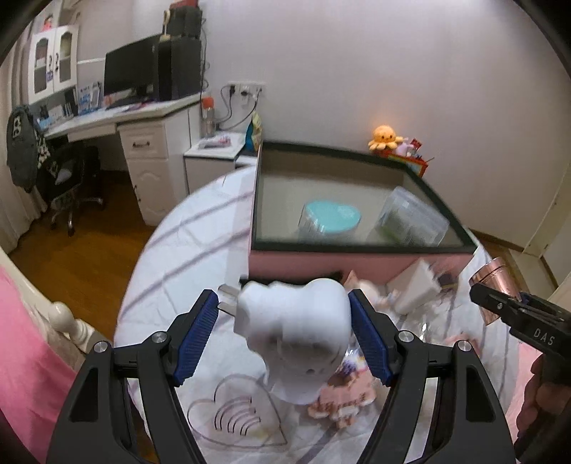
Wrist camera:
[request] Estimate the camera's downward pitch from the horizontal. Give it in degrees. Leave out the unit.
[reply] 41
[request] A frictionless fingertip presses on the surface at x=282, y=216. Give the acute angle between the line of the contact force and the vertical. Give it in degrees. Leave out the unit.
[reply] 1
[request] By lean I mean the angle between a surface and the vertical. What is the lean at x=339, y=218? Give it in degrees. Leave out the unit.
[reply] 86
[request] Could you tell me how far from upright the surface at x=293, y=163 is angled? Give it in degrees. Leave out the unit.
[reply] 13
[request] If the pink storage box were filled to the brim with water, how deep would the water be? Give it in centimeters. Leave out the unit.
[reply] 5.0
